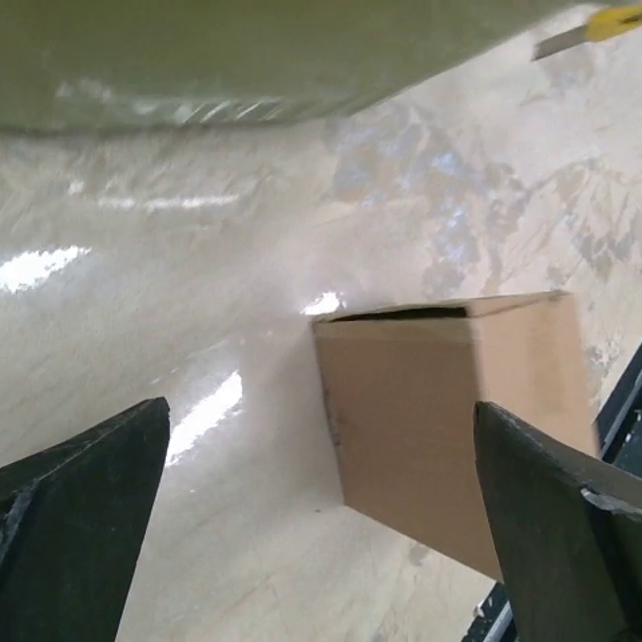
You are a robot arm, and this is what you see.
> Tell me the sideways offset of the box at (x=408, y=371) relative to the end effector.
right 3.4 cm
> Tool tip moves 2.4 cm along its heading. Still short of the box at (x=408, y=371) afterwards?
yes
